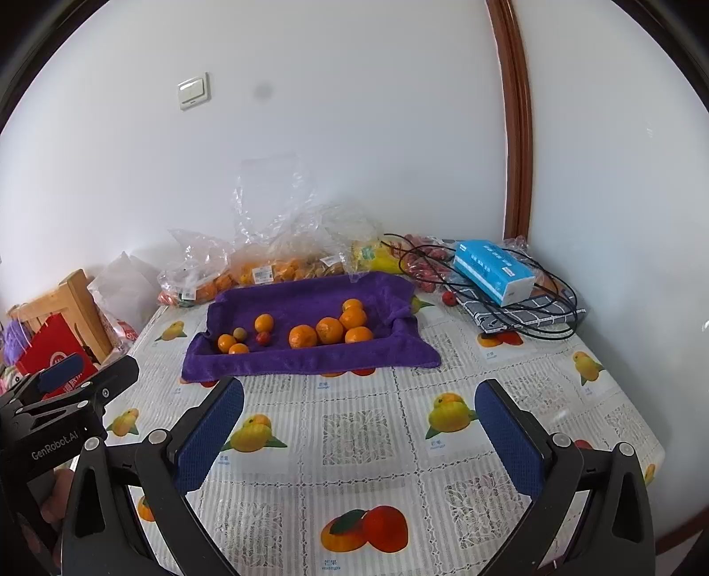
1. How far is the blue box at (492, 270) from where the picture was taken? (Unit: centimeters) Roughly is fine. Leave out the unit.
44
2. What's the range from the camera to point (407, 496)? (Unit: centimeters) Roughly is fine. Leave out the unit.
22
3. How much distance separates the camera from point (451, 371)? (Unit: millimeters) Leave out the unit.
354
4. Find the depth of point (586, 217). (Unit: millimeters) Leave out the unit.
397
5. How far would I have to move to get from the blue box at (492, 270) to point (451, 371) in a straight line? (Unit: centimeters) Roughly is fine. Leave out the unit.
21
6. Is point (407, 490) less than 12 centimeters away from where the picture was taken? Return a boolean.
false
